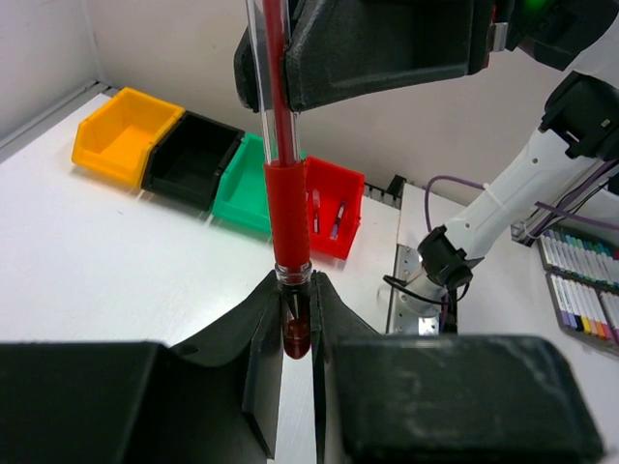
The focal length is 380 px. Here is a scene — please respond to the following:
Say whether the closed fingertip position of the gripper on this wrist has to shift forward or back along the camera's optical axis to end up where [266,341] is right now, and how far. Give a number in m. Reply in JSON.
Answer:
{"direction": "back", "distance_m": 0.059}

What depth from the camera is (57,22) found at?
0.716 metres

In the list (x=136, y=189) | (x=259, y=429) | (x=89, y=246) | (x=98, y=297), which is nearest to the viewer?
(x=259, y=429)

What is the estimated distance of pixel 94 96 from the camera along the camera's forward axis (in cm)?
81.1

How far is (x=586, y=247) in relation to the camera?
896 mm

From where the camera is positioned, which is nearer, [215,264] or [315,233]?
[215,264]

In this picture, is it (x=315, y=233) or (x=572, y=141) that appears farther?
(x=315, y=233)

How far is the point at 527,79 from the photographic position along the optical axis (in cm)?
68.6

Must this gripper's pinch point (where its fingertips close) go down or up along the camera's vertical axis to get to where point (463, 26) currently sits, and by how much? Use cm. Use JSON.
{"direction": "up", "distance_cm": 8.2}

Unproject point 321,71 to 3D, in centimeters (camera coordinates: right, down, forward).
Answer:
(0.2, -3.6, 8.4)

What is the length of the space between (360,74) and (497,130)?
0.782 metres

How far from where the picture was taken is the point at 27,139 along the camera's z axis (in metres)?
0.686

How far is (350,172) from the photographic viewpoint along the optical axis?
740mm

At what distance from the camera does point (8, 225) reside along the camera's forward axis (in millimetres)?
558

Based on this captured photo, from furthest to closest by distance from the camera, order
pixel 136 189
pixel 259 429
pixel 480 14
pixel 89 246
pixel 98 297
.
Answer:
pixel 136 189 > pixel 89 246 > pixel 98 297 > pixel 480 14 > pixel 259 429

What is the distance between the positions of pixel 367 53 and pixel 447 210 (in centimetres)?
82.7

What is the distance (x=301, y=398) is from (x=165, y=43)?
0.741m

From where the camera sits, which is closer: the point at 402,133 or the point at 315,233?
the point at 315,233

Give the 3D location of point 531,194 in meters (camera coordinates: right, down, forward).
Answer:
(0.269, -0.046, 0.464)

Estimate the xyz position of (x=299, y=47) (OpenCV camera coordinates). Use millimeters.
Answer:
(-3, -39, 81)

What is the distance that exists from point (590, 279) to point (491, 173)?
317mm

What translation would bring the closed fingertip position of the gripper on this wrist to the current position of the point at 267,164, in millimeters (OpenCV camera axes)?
(-5, -36, -53)

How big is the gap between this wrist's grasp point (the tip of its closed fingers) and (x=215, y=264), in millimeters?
492

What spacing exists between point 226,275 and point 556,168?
0.477 meters

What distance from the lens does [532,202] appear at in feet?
1.554

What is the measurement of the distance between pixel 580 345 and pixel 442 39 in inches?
31.99

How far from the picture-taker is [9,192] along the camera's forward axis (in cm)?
59.4
